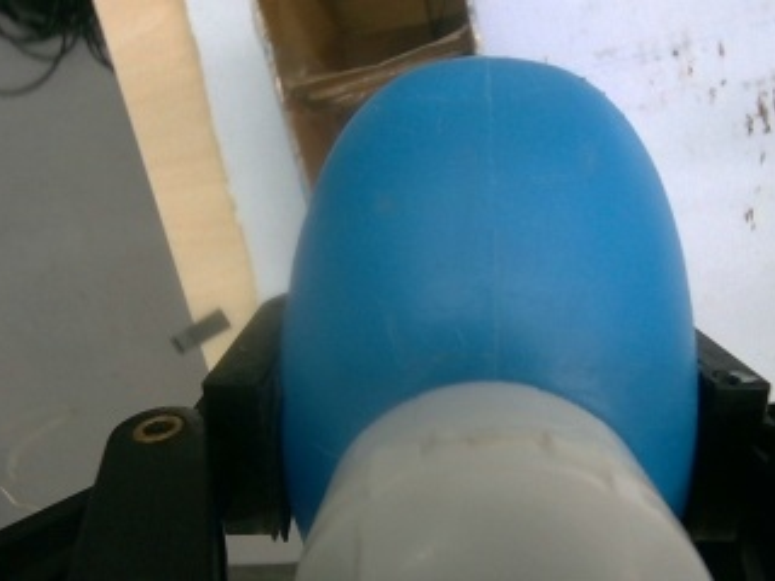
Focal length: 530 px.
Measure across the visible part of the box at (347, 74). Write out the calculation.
Real size ≈ 10.3 cm
Edges: (279, 93), (473, 41)
Size in pixels = √((473 - 279)² + (93 - 41)²) = 201 px
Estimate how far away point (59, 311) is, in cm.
130.2
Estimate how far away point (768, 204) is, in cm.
40.4
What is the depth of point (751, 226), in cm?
40.9
